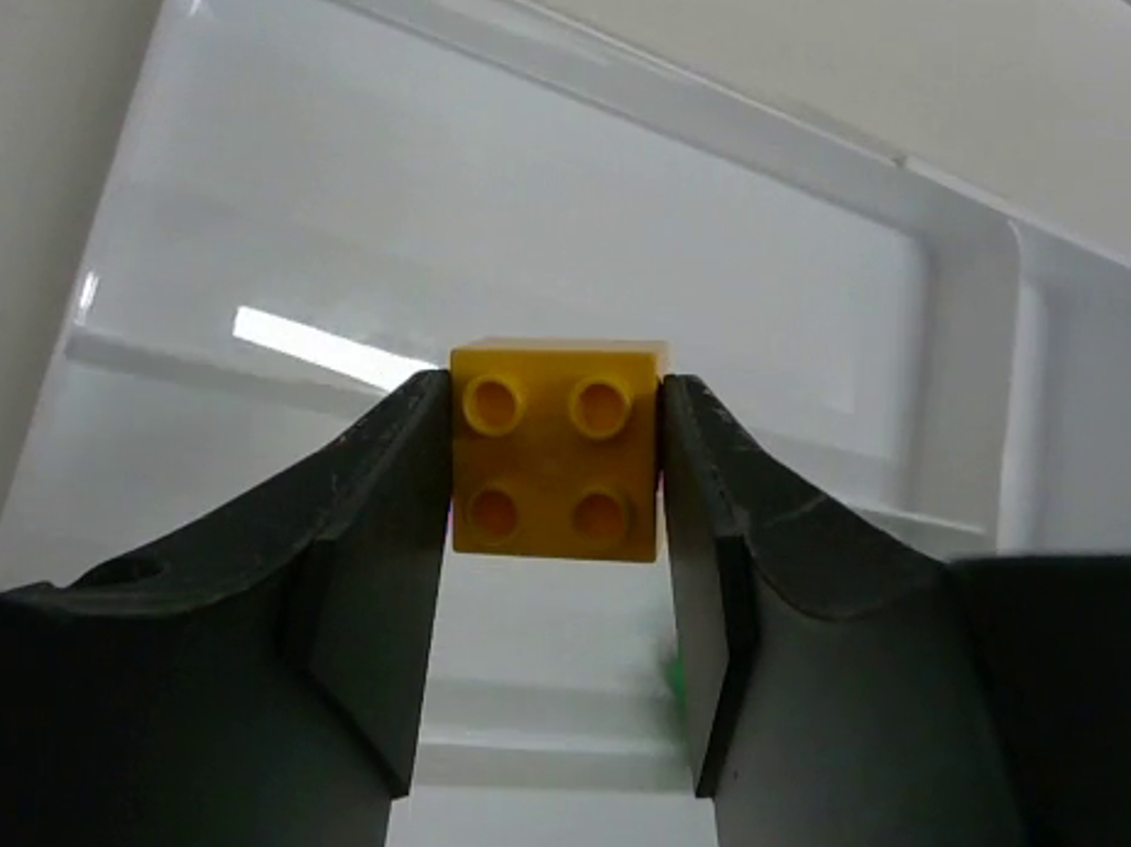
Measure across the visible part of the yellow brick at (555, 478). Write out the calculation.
Real span ≈ 3.1 cm
Edges: (554, 557), (559, 342)
Apparent span = √((559 - 554)² + (557 - 342)²) = 215 px
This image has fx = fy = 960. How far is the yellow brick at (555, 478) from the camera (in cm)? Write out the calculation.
Depth = focal length · real span / apparent span = 960 · 3.1 / 215 = 13.8 cm
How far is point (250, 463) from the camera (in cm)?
22.3
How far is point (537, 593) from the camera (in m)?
0.255
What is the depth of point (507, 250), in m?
0.261
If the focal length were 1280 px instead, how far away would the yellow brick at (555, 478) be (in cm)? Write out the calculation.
Depth = focal length · real span / apparent span = 1280 · 3.1 / 215 = 18.5 cm
